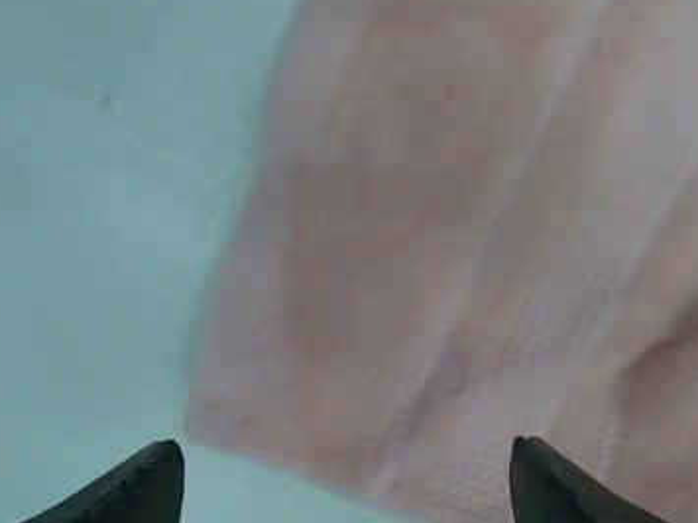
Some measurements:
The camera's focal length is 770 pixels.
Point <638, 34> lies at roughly 8 in from the camera.
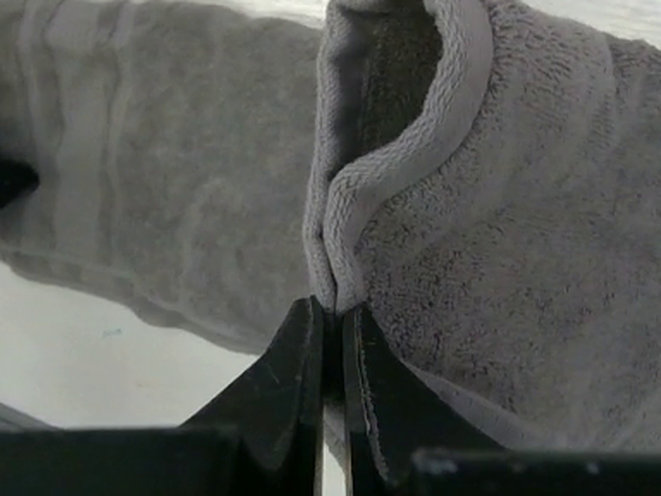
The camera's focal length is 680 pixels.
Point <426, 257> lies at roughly 7 in from the camera.
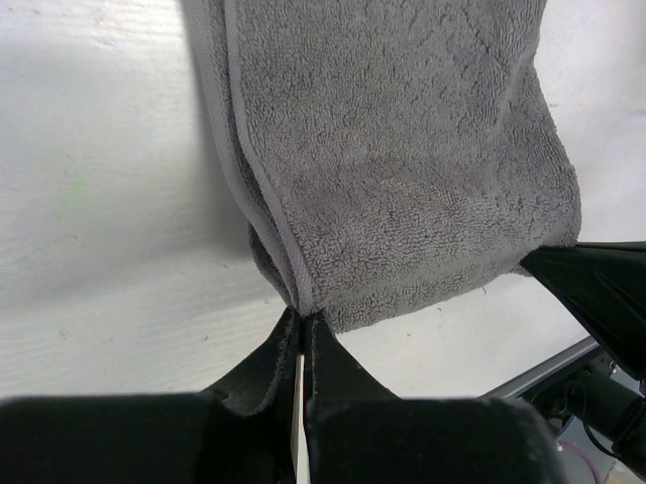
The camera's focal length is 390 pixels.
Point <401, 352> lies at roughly 11 in from the camera.
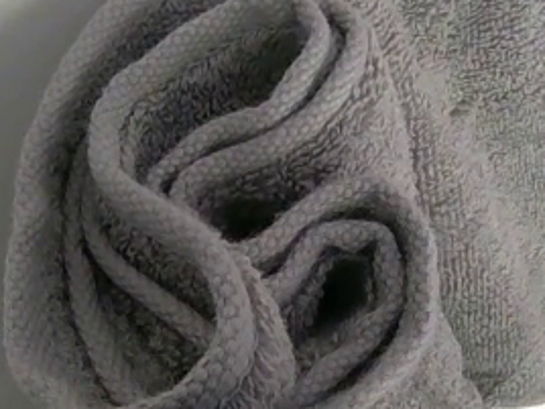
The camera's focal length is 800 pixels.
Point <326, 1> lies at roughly 5 in from the camera.
